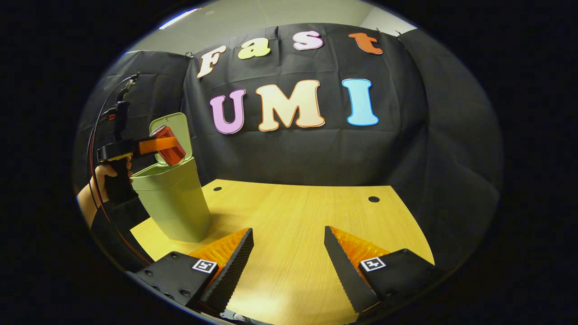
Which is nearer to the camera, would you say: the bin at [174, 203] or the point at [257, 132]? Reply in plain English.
Of the bin at [174, 203] and the point at [257, 132], nearest the camera position is the bin at [174, 203].
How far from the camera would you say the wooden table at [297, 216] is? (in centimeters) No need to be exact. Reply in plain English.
In this image, the depth of the wooden table at [297, 216] is roughly 52 centimeters.
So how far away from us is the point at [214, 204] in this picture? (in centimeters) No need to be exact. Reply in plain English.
Relative to the camera, the point at [214, 204] sits at a depth of 64 centimeters.
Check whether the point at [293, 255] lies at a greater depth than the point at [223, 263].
yep
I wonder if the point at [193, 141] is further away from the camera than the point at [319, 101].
yep
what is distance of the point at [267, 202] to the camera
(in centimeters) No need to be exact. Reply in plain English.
The image puts the point at [267, 202] at a depth of 63 centimeters.
